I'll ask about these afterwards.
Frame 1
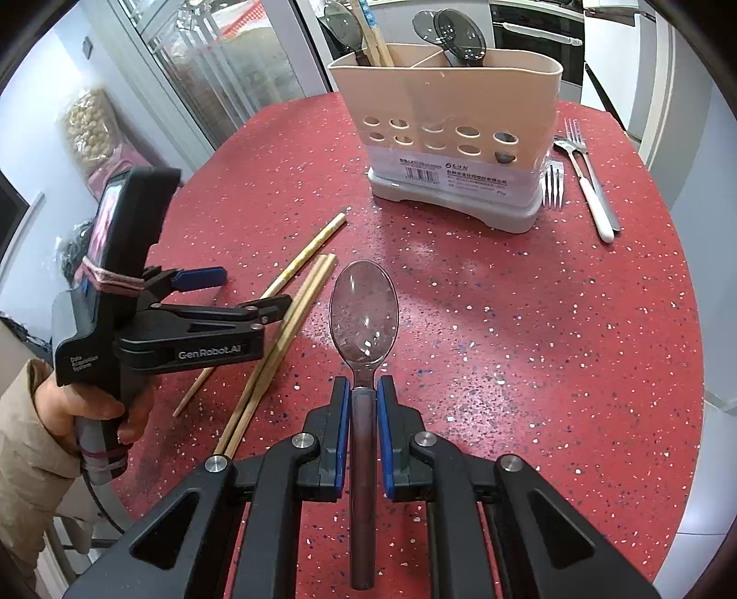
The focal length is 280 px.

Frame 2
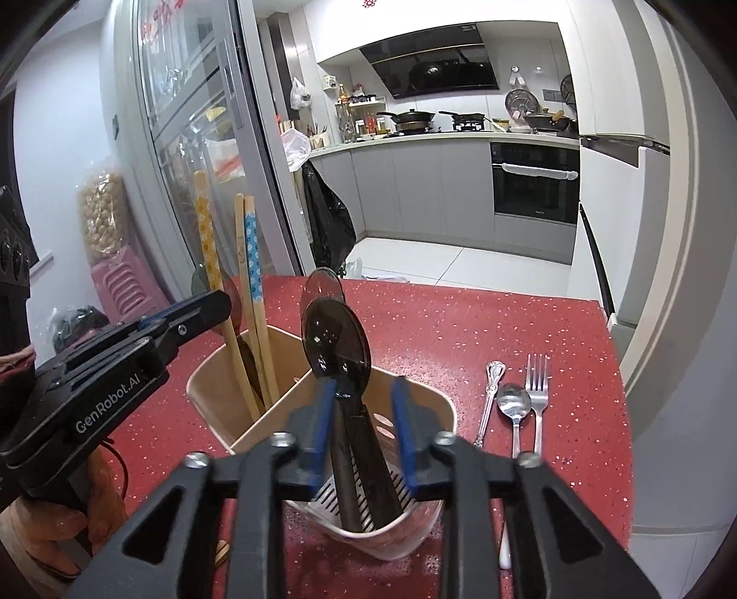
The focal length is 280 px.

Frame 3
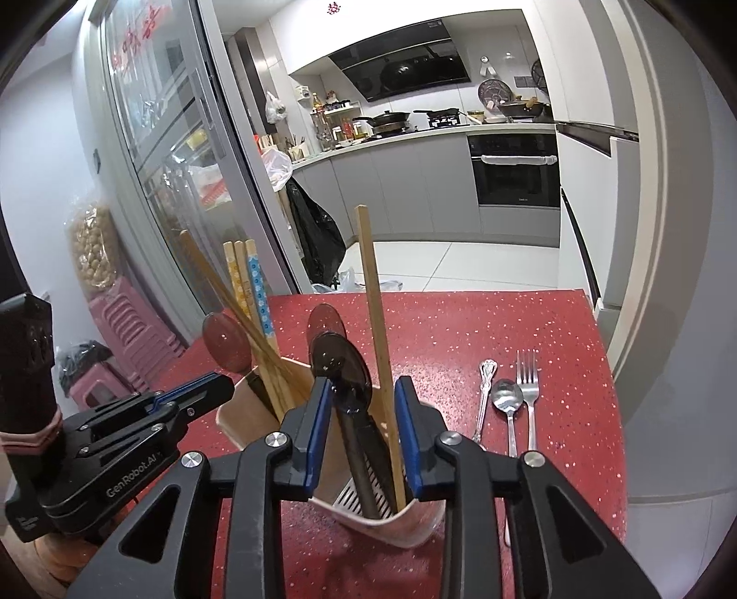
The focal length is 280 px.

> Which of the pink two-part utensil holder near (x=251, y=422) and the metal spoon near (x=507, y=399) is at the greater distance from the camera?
the metal spoon
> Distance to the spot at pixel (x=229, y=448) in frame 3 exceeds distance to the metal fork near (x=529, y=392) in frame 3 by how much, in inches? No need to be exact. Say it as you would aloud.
two inches
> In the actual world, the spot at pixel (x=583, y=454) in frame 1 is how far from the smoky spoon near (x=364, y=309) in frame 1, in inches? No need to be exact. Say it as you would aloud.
six inches
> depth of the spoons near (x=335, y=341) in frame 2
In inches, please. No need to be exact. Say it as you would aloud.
six inches
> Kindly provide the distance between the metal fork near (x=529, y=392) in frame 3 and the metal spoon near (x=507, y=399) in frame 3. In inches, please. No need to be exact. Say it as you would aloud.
one inch
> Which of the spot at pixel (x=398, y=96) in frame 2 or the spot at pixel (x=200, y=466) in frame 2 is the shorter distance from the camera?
the spot at pixel (x=200, y=466) in frame 2
